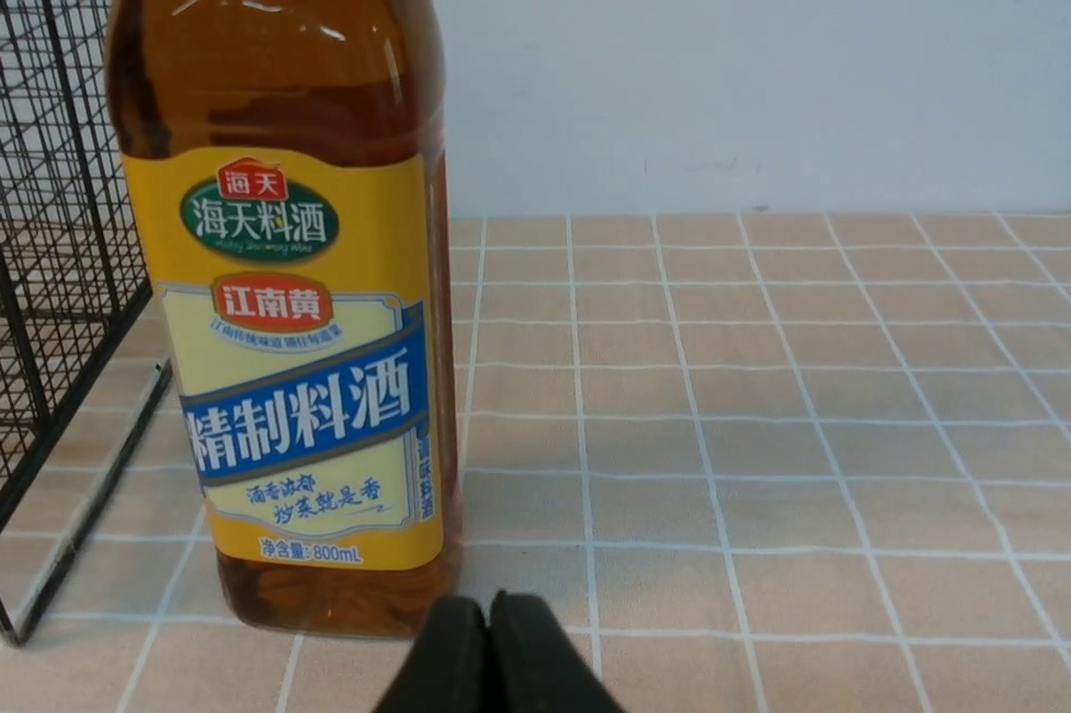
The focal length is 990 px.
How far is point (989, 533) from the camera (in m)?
0.363
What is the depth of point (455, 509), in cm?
33.3
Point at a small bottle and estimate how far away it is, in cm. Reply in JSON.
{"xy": [275, 94], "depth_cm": 22.4}
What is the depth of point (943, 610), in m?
0.333
